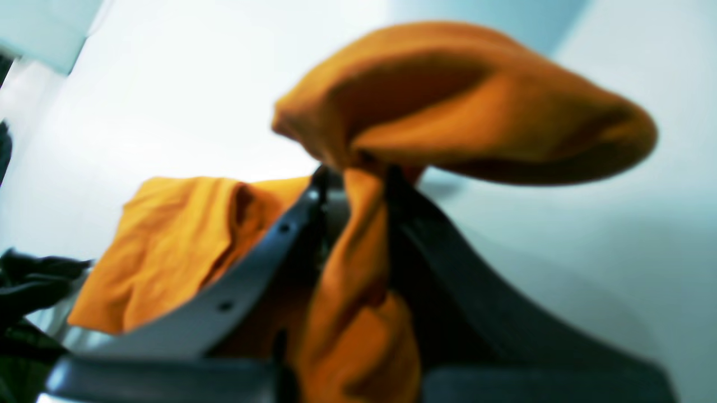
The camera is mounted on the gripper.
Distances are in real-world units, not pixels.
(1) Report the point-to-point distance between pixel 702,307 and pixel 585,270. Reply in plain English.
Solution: approx 48 mm
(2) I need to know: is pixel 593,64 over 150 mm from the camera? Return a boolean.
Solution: True
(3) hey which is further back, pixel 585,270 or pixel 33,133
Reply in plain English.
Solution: I think pixel 33,133.
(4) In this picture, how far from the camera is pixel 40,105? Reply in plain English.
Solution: 632 mm from the camera.
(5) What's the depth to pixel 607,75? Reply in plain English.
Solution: 186 mm or so.
